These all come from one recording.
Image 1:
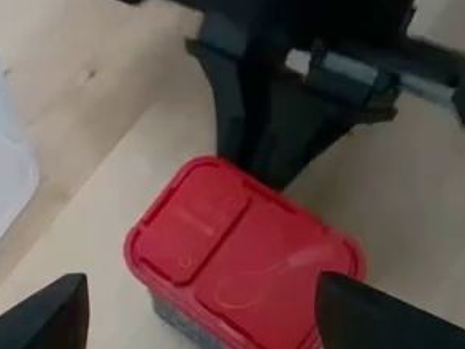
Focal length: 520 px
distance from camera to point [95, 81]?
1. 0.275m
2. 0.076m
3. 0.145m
1.
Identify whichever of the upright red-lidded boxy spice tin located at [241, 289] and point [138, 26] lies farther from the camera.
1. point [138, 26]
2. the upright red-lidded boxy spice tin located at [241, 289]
1.
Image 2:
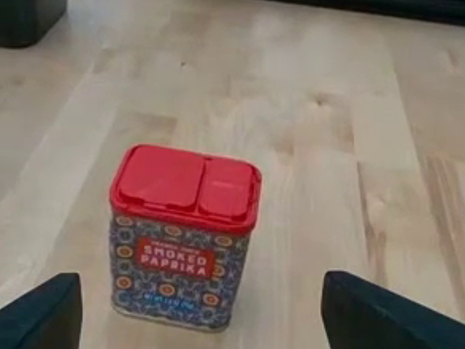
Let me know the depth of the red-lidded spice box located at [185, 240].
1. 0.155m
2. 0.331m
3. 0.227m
3.
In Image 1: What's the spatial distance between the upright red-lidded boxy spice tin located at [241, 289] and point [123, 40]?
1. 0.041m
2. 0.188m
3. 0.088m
2.
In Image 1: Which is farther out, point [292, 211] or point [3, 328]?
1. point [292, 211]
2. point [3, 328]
1.
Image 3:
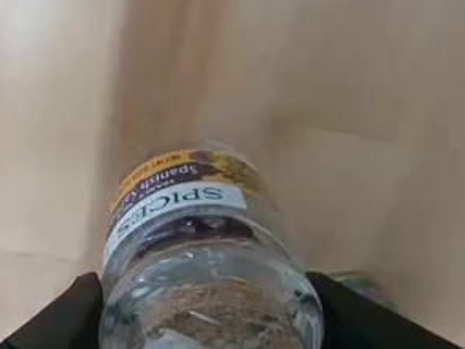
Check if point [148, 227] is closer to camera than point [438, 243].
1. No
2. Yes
2.
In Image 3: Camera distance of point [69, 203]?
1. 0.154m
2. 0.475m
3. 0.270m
1.
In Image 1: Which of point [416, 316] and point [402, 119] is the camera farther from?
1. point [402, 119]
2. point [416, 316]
1.
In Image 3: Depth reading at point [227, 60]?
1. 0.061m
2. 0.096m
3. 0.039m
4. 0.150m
4.
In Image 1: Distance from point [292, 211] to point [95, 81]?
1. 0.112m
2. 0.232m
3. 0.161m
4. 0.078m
3.
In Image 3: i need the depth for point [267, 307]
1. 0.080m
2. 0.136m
1.
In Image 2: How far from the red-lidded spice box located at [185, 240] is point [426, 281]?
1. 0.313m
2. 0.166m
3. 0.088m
2.
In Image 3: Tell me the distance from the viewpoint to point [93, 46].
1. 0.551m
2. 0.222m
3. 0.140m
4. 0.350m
3.
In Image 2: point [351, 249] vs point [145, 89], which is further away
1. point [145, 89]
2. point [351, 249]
1.
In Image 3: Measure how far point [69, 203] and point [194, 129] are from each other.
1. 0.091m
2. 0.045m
2.
